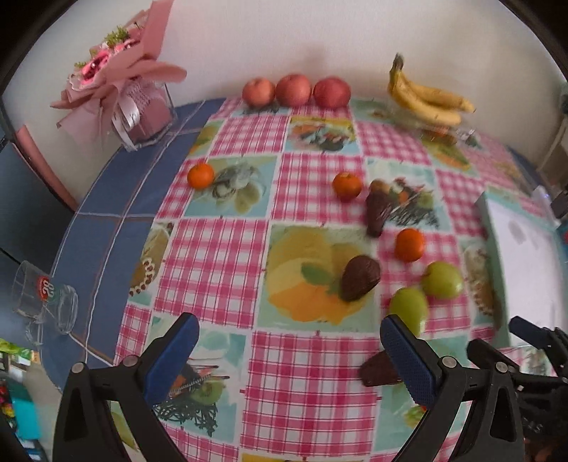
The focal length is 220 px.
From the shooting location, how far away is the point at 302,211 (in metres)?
0.258

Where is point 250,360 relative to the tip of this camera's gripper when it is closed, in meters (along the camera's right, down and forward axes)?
(-0.035, 0.069, 0.055)

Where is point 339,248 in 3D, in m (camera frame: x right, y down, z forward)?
(0.057, -0.001, 0.233)

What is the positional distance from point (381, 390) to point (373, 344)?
0.159ft

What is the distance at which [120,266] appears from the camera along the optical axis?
0.790ft

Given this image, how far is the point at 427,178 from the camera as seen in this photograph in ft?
0.899

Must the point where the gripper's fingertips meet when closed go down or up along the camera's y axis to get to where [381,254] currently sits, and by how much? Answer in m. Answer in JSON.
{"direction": "up", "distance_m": 0.030}

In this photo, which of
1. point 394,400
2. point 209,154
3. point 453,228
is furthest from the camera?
point 209,154

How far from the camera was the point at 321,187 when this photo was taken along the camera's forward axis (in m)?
0.275

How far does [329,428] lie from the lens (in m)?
0.147

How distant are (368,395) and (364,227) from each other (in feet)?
0.601

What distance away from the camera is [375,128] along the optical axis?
1.100ft

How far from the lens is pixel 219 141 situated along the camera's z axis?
1.104 ft

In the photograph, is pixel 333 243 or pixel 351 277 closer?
pixel 351 277

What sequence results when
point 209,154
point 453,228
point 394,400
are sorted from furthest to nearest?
point 209,154 > point 453,228 > point 394,400

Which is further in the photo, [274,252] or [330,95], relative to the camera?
[330,95]

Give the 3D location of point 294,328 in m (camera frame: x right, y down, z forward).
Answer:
(0.007, 0.074, 0.198)

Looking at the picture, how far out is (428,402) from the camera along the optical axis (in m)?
0.052

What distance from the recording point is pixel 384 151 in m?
0.299

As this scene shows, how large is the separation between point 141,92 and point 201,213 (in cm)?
28.3

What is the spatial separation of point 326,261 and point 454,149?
379 millimetres

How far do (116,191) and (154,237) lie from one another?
191mm

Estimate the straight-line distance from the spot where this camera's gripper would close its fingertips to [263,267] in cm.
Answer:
10.2

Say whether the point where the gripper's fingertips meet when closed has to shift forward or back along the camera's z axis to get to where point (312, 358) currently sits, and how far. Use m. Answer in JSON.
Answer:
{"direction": "forward", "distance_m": 0.052}

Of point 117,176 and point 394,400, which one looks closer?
point 394,400

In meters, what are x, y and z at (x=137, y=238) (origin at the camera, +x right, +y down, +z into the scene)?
(-0.216, -0.016, 0.259)

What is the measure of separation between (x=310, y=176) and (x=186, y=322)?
0.815 feet
